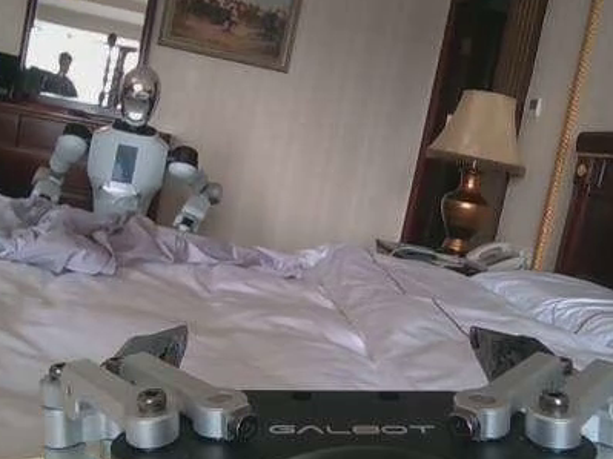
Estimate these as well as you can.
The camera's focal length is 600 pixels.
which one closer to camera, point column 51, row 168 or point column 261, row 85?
It looks like point column 51, row 168 is nearer.
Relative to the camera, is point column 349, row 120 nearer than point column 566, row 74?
nope
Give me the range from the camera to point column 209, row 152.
Around 3.73 meters.
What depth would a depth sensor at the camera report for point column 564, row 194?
2.37 meters, roughly.
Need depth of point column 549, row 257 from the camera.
2.41 meters.
